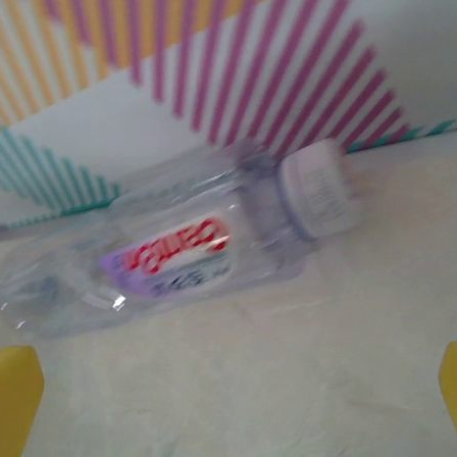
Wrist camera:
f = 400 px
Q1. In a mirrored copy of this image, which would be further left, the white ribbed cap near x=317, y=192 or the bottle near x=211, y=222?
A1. the white ribbed cap

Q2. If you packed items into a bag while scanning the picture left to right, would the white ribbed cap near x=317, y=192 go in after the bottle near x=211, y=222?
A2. yes

